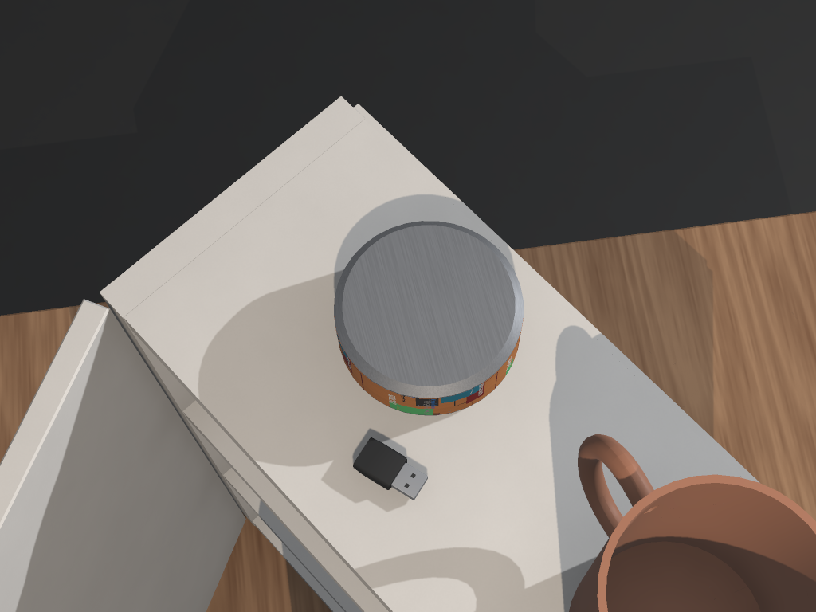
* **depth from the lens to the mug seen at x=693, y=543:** 56 cm
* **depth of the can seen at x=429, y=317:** 57 cm
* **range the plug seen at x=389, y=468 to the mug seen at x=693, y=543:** 14 cm
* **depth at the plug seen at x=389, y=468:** 58 cm
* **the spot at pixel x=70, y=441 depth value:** 63 cm
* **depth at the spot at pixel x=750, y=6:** 213 cm
